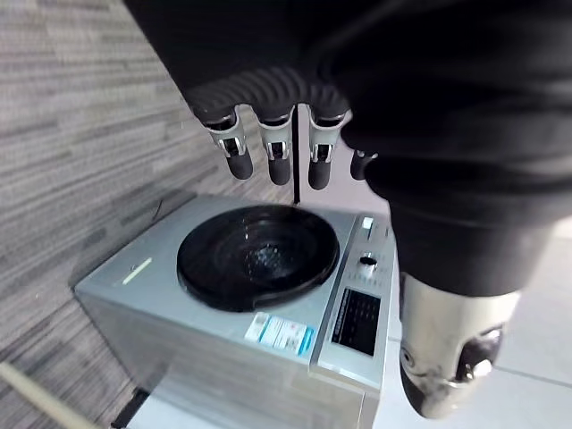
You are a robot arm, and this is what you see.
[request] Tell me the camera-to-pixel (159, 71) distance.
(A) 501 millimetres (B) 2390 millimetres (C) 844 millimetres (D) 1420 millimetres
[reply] C
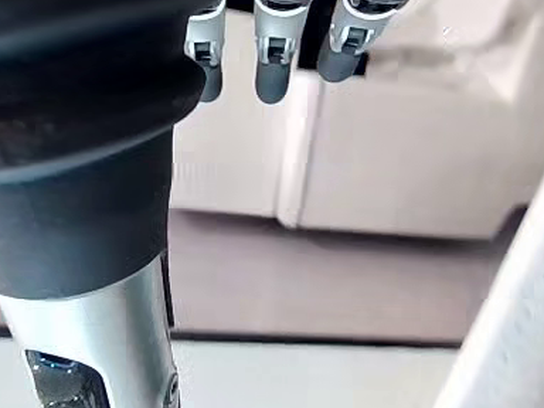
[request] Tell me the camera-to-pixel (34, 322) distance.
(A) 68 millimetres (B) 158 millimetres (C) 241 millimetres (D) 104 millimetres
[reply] A
